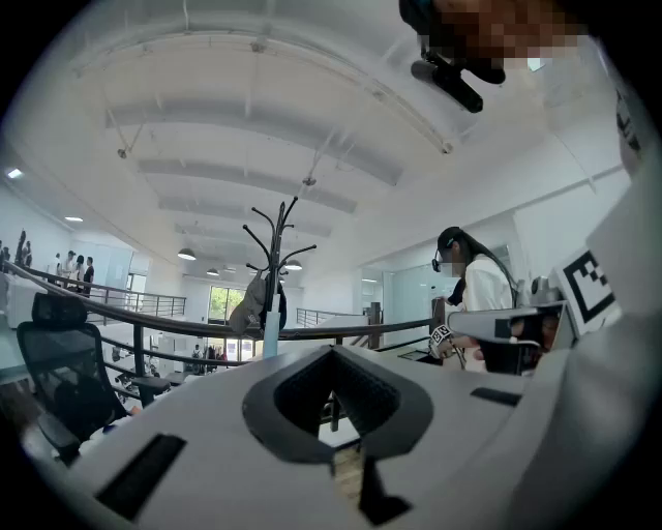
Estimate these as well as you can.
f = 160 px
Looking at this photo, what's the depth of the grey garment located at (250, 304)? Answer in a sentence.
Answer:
The grey garment located at (250, 304) lies at roughly 0.63 m from the camera.
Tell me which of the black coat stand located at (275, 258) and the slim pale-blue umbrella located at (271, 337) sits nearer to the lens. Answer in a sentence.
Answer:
In the comparison between the black coat stand located at (275, 258) and the slim pale-blue umbrella located at (271, 337), the closer to the camera is the slim pale-blue umbrella.
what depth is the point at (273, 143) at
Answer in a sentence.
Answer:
Relative to the camera, the point at (273, 143) sits at a depth of 2.23 m.
